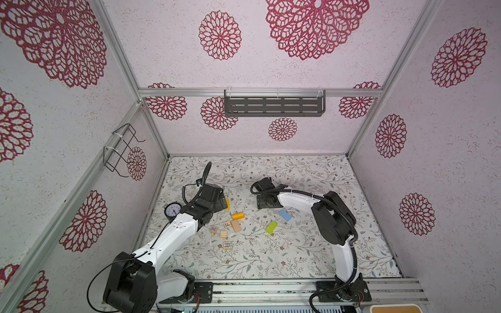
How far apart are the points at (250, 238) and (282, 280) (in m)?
0.217
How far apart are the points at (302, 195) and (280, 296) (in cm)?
42.3
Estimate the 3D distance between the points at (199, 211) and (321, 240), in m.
0.599
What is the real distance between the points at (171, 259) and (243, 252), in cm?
30.9
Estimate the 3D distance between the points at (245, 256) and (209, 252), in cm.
16.4
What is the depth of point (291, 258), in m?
0.842
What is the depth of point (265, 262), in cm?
83.0
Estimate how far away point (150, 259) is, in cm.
43.4
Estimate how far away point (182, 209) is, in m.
0.593
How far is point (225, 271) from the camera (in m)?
0.811
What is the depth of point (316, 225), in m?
0.941
